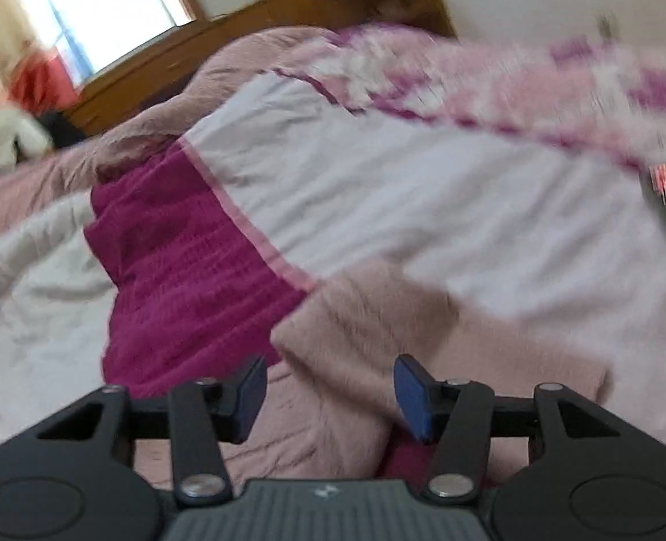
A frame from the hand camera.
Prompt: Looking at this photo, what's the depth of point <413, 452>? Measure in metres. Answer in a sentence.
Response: In camera coordinates, point <413, 452> has a depth of 0.173 metres.

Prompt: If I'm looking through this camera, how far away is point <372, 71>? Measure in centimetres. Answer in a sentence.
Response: Looking through the camera, point <372, 71> is about 60.8 centimetres away.

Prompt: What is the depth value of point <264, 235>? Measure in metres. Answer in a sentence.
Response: Looking through the camera, point <264, 235> is about 0.358 metres away.

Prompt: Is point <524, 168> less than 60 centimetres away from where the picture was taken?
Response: yes

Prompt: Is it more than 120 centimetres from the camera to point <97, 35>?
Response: yes

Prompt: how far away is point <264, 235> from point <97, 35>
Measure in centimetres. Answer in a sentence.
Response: In the real scene, point <97, 35> and point <264, 235> are separated by 273.3 centimetres, point to point.

